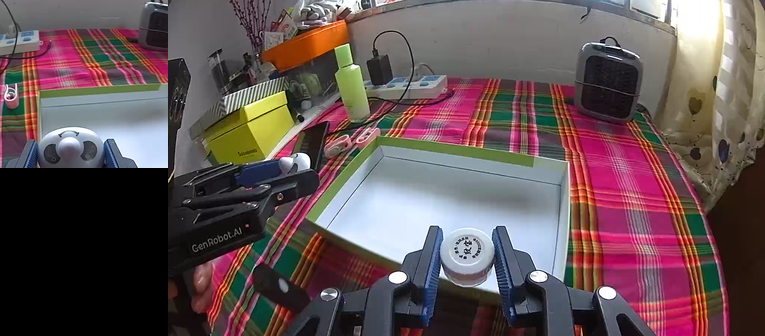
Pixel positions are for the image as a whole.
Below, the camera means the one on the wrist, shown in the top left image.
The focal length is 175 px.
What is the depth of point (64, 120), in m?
0.255
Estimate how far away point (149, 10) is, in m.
0.367
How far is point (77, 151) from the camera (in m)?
0.102
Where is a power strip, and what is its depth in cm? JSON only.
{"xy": [2, 42], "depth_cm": 39.0}
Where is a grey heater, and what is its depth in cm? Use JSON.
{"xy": [157, 25], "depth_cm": 38.5}
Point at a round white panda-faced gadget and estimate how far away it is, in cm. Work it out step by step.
Position in the image: (70, 156)
Endpoints: (38, 157), (104, 156)
Size in the image = sqrt((104 - 38)^2 + (157 - 156)^2) = 66 px
Physical size: about 4.2 cm
Depth = focal length * physical size / size in the image = 175 * 4.2 / 66 = 11.1 cm
